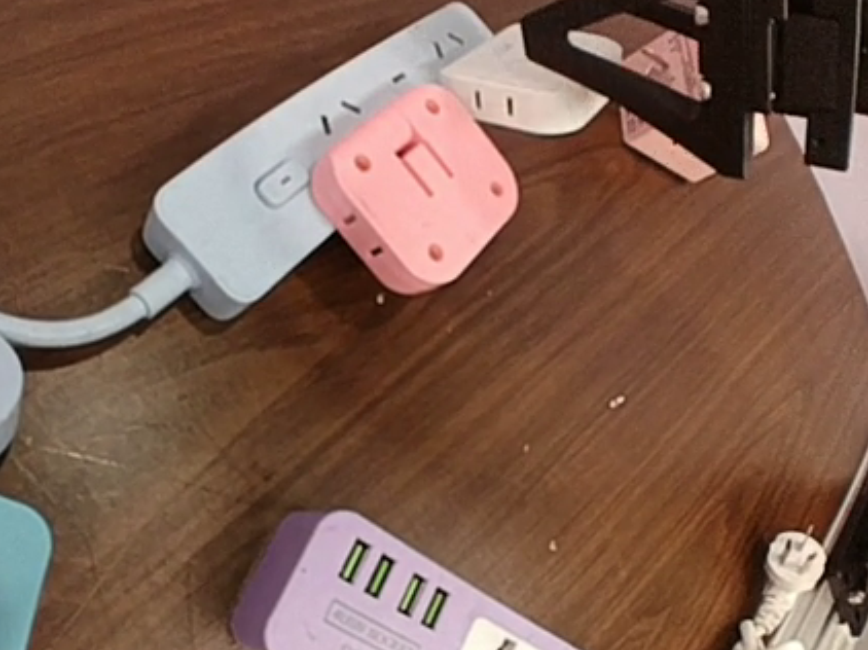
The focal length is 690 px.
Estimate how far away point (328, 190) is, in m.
0.198
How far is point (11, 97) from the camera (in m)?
0.185
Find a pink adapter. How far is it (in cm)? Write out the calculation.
Pixel: (416, 190)
Opposite edges: (365, 123), (473, 258)
Size in the image = sqrt((473 - 365)^2 + (258 - 123)^2) = 173 px
Real size ≈ 5.5 cm
Distance from the camera = focal length * real size / size in the image = 690 * 5.5 / 173 = 21.9 cm
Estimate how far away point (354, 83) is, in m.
0.222
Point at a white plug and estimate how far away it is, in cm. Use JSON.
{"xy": [507, 91], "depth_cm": 21.5}
